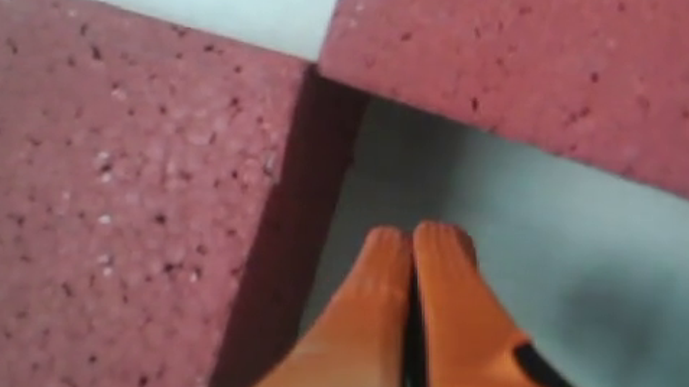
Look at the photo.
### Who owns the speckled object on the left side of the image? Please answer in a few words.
The photo cannot show that.

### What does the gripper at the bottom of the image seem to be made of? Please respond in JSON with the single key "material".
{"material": "plastic"}

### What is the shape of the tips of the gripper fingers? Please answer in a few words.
Narrow and rounded.

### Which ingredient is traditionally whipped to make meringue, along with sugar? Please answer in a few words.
Egg whites.

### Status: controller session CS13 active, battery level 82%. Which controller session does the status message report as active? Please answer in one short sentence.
The active controller session is CS13.

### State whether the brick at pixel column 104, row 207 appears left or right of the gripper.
left

